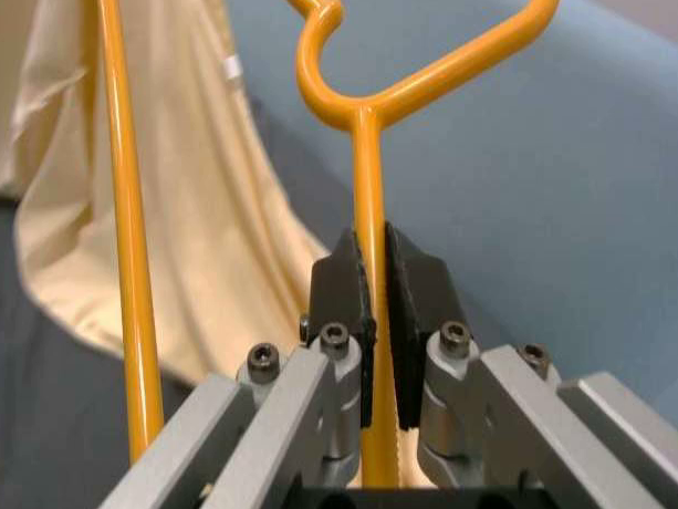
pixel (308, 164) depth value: 71.3 cm
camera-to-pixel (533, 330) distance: 61.0 cm
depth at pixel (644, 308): 51.8 cm
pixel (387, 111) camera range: 14.6 cm
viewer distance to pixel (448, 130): 63.1 cm
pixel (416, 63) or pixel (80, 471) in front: Pixel (80, 471)
